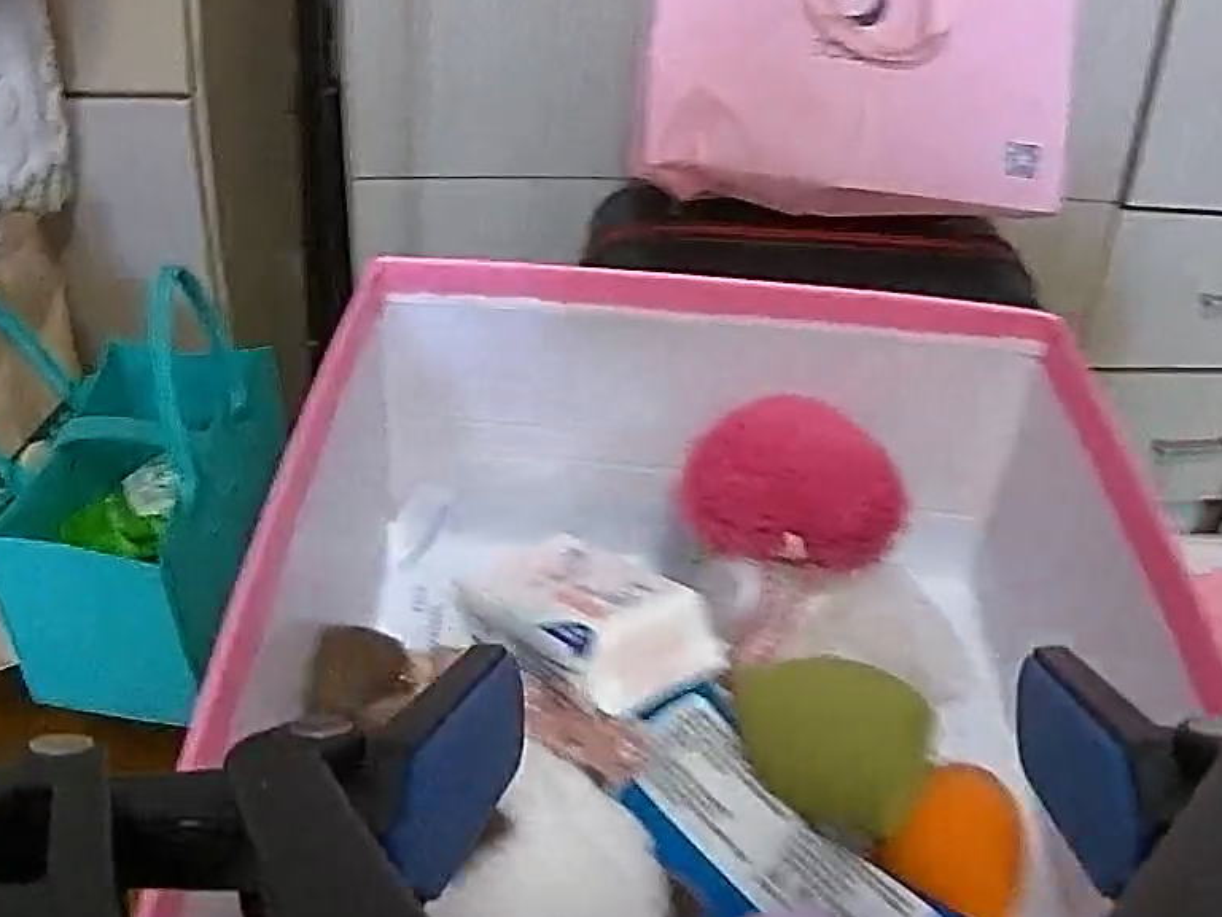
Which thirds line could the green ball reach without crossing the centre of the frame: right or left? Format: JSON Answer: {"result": "right"}
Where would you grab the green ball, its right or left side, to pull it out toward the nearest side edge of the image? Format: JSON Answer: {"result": "right"}
